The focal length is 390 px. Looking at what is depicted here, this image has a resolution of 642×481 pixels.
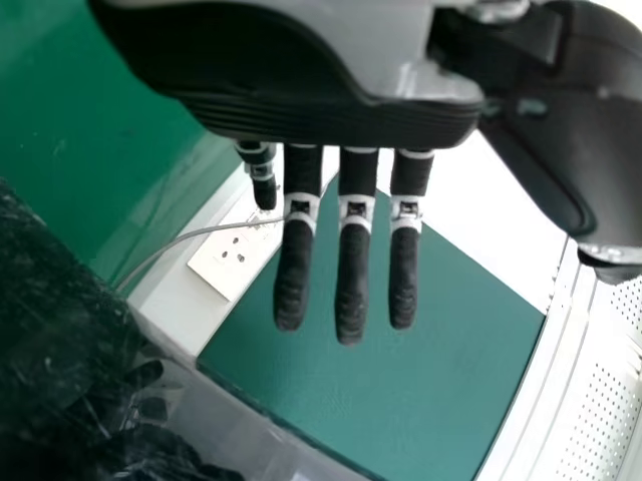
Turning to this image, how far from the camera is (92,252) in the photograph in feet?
0.983

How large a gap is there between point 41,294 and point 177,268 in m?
0.371

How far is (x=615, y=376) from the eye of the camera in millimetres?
556

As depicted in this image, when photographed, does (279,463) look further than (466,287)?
No

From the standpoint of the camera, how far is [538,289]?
0.585 meters

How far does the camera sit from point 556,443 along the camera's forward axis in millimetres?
496

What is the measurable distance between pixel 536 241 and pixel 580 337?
0.601ft

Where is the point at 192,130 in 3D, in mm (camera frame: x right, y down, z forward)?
(-133, -97, 359)

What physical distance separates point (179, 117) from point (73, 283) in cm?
24.8

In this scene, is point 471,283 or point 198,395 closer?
point 198,395

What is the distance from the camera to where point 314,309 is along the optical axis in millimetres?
480

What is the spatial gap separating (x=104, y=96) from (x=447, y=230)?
1.605 ft

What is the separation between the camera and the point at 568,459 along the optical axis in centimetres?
49.2

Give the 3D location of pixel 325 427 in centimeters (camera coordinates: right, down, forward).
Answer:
(-0.4, 24.0, 43.9)

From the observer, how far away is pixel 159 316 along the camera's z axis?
428 mm

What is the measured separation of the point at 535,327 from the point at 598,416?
215mm

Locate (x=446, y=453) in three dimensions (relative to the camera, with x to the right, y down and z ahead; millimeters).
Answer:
(161, 307, 469)

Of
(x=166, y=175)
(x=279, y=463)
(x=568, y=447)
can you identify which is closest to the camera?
(x=279, y=463)

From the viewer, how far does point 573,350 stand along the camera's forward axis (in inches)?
21.67

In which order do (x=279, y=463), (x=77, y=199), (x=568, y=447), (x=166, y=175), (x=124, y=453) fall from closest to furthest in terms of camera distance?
1. (x=124, y=453)
2. (x=279, y=463)
3. (x=77, y=199)
4. (x=166, y=175)
5. (x=568, y=447)

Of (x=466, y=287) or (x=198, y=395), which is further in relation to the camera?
(x=466, y=287)

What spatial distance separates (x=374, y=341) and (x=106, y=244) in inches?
13.33

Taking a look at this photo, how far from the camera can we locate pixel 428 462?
18.05 inches
